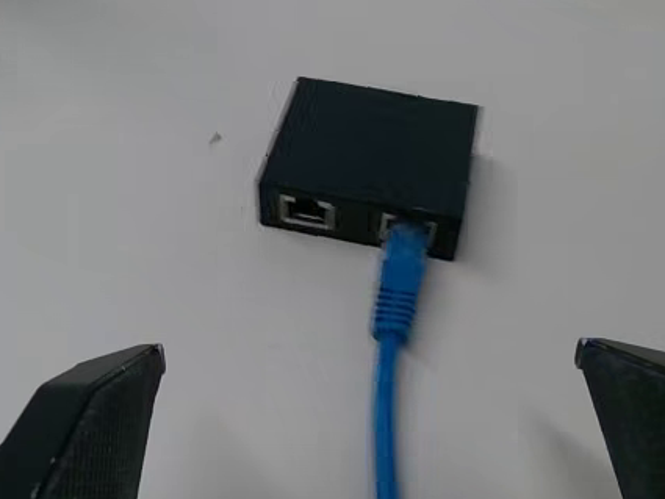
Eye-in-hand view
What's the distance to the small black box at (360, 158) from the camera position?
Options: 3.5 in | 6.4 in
6.4 in
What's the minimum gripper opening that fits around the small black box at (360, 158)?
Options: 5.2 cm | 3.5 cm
5.2 cm
